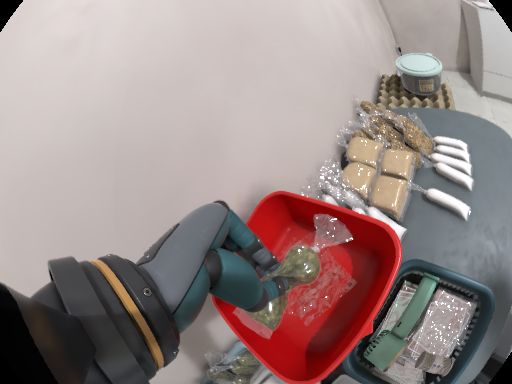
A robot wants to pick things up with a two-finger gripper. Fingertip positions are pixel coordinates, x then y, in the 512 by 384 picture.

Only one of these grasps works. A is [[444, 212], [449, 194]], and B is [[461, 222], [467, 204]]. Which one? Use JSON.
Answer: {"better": "A", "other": "off_balance"}

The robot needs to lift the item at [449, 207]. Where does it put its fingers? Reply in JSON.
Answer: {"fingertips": [[439, 214], [453, 192]]}

